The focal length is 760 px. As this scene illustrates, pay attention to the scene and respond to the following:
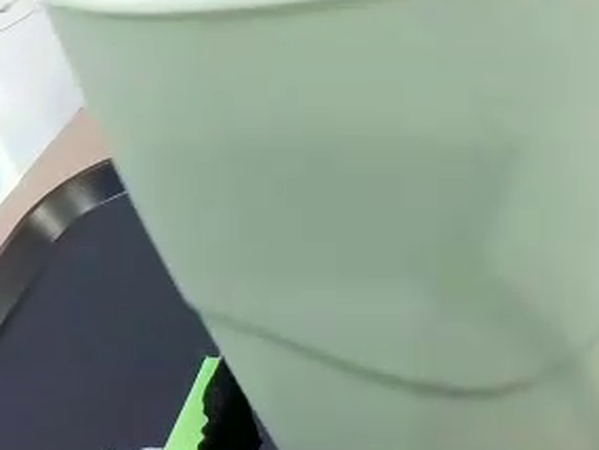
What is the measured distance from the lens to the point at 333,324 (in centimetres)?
7.7

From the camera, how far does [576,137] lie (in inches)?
2.36

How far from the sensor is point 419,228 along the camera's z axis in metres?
0.065

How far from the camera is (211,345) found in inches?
9.88

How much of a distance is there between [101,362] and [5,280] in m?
0.071

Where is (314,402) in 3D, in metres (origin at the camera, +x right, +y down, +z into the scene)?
(0.001, 0.022, 0.092)

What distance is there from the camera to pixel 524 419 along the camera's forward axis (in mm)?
89

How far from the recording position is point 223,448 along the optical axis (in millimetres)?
122

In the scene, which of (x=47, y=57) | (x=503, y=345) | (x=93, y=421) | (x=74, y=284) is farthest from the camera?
(x=47, y=57)

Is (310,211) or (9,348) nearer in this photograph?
(310,211)

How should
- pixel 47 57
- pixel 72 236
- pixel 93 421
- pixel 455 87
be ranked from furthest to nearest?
1. pixel 47 57
2. pixel 72 236
3. pixel 93 421
4. pixel 455 87

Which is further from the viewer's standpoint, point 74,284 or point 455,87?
point 74,284

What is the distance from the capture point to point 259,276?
0.075 meters

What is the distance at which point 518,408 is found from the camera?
0.087 metres

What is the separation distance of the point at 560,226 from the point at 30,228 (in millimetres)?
290

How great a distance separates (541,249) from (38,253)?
0.280 m

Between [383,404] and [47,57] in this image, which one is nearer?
[383,404]

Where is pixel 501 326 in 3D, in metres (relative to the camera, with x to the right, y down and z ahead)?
(0.020, 0.011, 0.075)

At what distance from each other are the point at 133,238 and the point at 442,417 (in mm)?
238

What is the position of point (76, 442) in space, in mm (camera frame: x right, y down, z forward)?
(-73, 69, 231)

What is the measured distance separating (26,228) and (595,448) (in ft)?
0.897

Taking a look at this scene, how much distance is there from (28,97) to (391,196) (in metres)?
0.600

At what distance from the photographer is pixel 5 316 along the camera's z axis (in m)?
0.288
